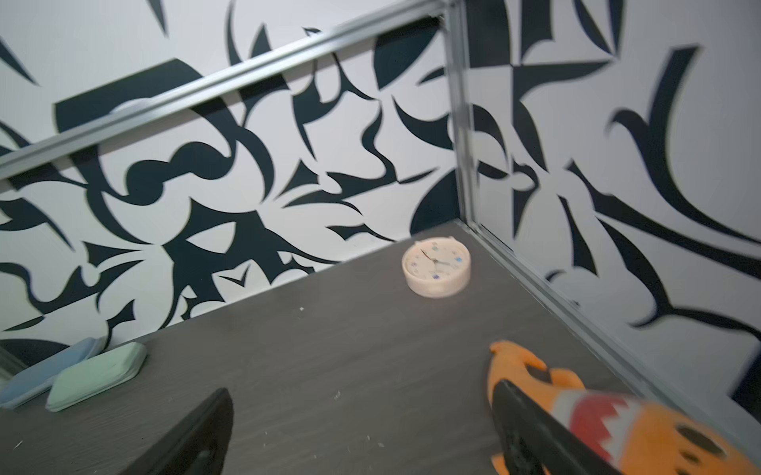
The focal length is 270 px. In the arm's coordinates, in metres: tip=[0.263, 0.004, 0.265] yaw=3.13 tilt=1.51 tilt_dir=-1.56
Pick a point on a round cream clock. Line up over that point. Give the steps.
Round cream clock: pixel (436, 266)
Spot straight below the gripper: below the image
Offset right in the image ≈ 0.048 m
Offset up in the image ≈ 0.346 m
Image right, in the arm's axes = (cos(yaw), sin(yaw)) = (cos(3.13), sin(3.13)) = (-1.000, 0.012)
Image up, in the arm's axes = (-sin(yaw), cos(yaw)) = (-0.012, -1.000)
Move = offset right × image right + offset up × image up = 0.048 × (-1.000, 0.012) + 0.346 × (-0.012, -1.000) = (-0.052, -0.345) m
Goal = tip + move = (0.263, 0.004) + (-0.052, -0.345) = (0.211, -0.341) m
Length of the move = √((-0.052)² + (-0.345)²) = 0.349 m
Lined up already (within 0.02 m)? 0.349 ≥ 0.02, so no
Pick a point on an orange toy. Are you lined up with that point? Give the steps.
Orange toy: pixel (638, 432)
Spot straight below the gripper: below the image
Offset right in the image ≈ 0.149 m
Offset up in the image ≈ 0.049 m
Image right, in the arm's axes = (cos(yaw), sin(yaw)) = (cos(3.13), sin(3.13)) = (-1.000, 0.012)
Image up, in the arm's axes = (-sin(yaw), cos(yaw)) = (-0.012, -1.000)
Move = offset right × image right + offset up × image up = 0.149 × (-1.000, 0.012) + 0.049 × (-0.012, -1.000) = (-0.150, -0.047) m
Goal = tip + move = (0.263, 0.004) + (-0.150, -0.047) = (0.113, -0.043) m
Length of the move = √((-0.150)² + (-0.047)²) = 0.157 m
Lined up (within 0.02 m)? 0.157 ≥ 0.02, so no
